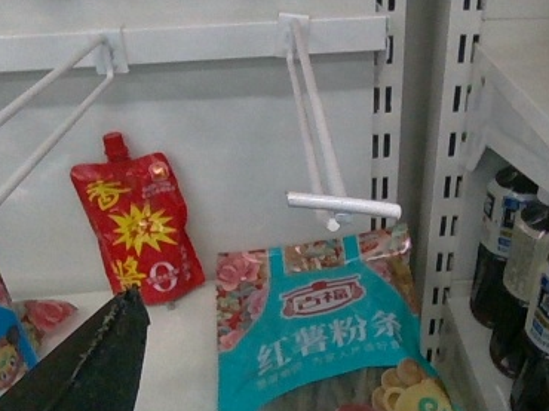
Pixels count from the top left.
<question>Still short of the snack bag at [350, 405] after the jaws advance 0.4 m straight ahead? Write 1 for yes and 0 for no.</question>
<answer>0</answer>
